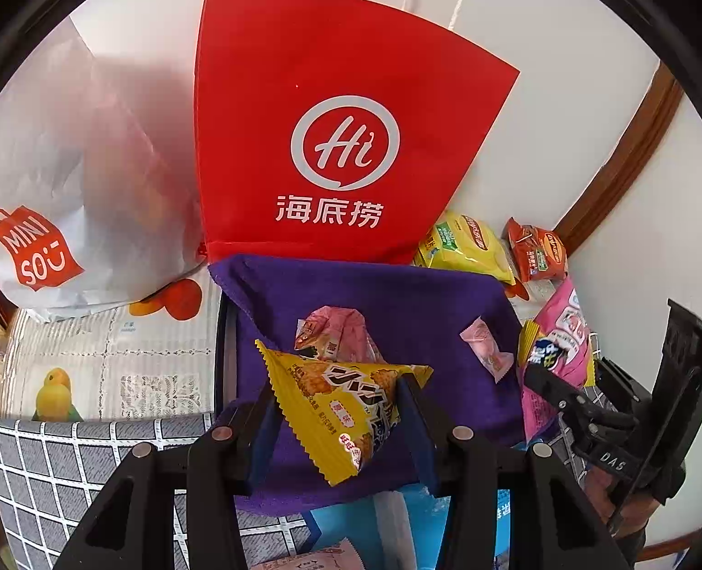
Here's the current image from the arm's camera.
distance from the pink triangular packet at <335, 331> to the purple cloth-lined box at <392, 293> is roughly 0.120 metres
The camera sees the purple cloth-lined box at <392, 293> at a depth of 0.308 metres.
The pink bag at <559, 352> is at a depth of 0.150 metres.
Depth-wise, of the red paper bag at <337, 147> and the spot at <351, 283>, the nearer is the red paper bag at <337, 147>.
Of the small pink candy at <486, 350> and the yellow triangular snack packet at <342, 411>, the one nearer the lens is the yellow triangular snack packet.
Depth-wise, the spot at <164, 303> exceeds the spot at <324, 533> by 0.086 metres.
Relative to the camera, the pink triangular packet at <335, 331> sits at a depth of 0.206 metres.
